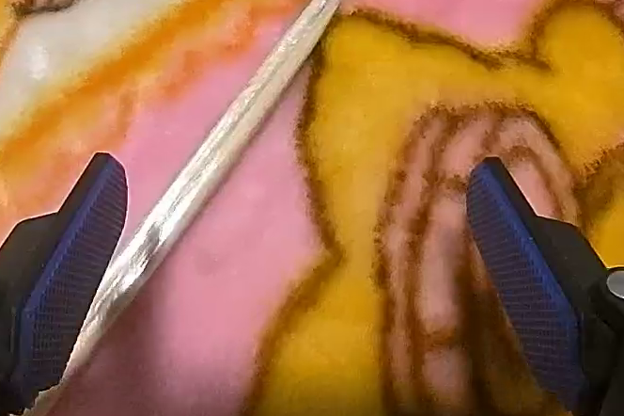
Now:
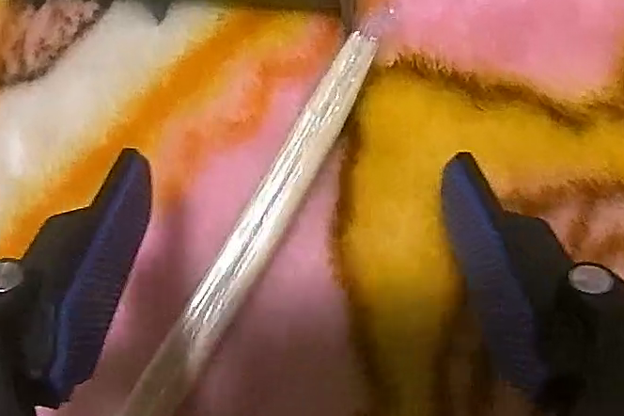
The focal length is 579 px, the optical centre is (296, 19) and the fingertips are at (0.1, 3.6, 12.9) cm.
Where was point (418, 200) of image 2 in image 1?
[367, 106]
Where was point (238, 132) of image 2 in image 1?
[229, 52]
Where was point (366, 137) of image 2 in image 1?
[329, 60]
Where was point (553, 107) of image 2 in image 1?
[473, 51]
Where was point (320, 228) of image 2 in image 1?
[289, 121]
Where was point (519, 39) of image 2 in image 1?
[451, 3]
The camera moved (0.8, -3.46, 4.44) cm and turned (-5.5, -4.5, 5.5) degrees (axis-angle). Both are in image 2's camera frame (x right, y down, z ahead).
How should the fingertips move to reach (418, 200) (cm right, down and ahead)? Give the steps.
Match in image 1: (367, 106)
Lens distortion: small
Without the rotation = (367, 106) rotated by (5.5, 4.5, -5.5) degrees = (418, 41)
Parallax in y = 41 - 200 = -159 px
Pixels from centre = 41 - 19 = 22 px
Depth = (focal length × move down - pixels from centre × move ahead) / parallax = (579 × (-3.46) - 22 × 4.44) / (-159) = (-2003.34 - 97.68) / (-159) = -2101.02 / (-159) = 13.2 cm
Right of the camera ≈ 2.9 cm
Down from the camera ≈ 4.3 cm
Offset = (right, down, depth) - fingertips = (2.9, 4.3, 13.2) - (0.1, 3.6, 12.9) = (2.8, 0.7, 0.3) cm
Between the fingers? maybe
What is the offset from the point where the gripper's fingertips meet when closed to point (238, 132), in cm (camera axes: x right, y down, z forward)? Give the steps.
Match in image 1: (229, 52)
Lens distortion: small
Without the rotation = (229, 52) rotated by (5.5, 4.5, -5.5) degrees = (276, 0)
Parallax in y = 0 - 132 = -132 px
Pixels from centre = 0 - 19 = -19 px
Depth = (focal length × move down - pixels from centre × move ahead) / parallax = (579 × (-3.46) - (-19) × 4.44) / (-132) = (-2003.34 - (-84.36)) / (-132) = -1918.98 / (-132) = 14.5 cm
Right of the camera = (x - centre x) × depth / focal length = (238 - 296) × 14.5 / 579 = -1.5 cm
Down from the camera = (y - centre y) × depth / focal length = (132 - 19) × 14.5 / 579 = 2.8 cm
Offset = (right, down, depth) - fingertips = (-1.5, 2.8, 14.5) - (0.1, 3.6, 12.9) = (-1.6, -0.8, 1.6) cm
Between the fingers? no
